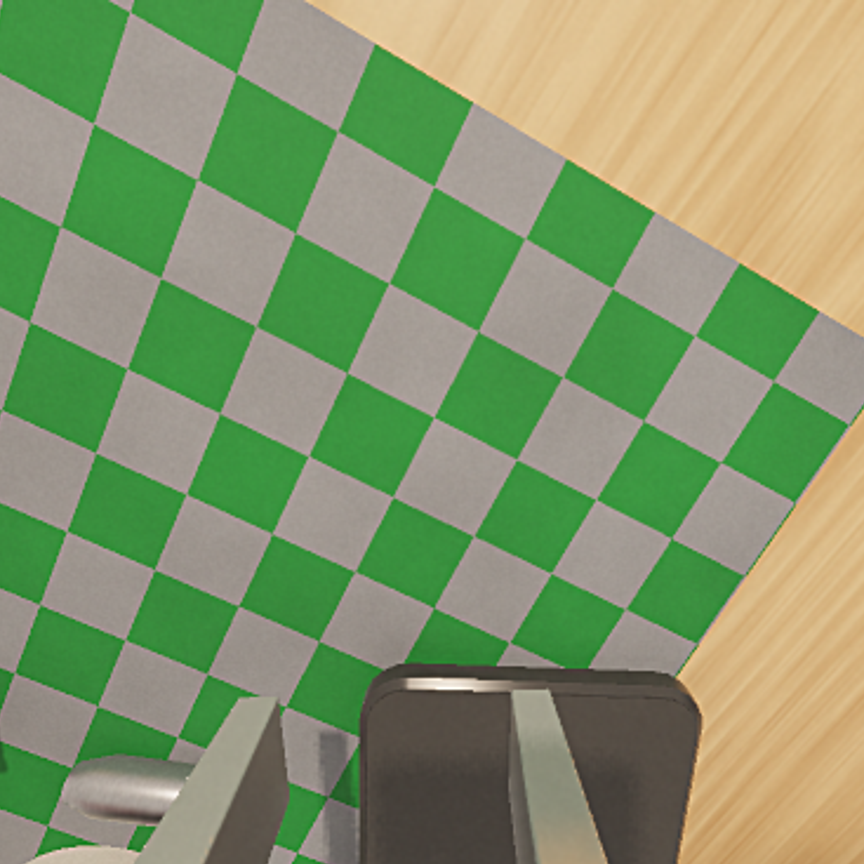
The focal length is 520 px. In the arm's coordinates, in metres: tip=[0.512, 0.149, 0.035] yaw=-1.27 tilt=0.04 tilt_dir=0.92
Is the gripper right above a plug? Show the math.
Plug: pixel (125, 787)
Where the gripper would land: (416, 638)
Error right in the image ≈ -0.062 m
Error up in the image ≈ -0.029 m
Image right, in the arm's axes = (cos(yaw), sin(yaw)) = (cos(-1.27), sin(-1.27)) = (0.296, -0.955)
Image up, in the arm's axes = (-sin(yaw), cos(yaw)) = (0.955, 0.296)
Move = error right * image right + error up * image up = -0.062 * (0.296, -0.955) + (-0.029) * (0.955, 0.296) = (-0.046, 0.051) m
New position = tip + move = (0.512, 0.149) + (-0.046, 0.051) = (0.466, 0.200) m
Length of the move = sqrt((-0.046)^2 + 0.051^2) = 0.069 m
Lined up (within 0.02 m)? 0.069 >= 0.02, so no
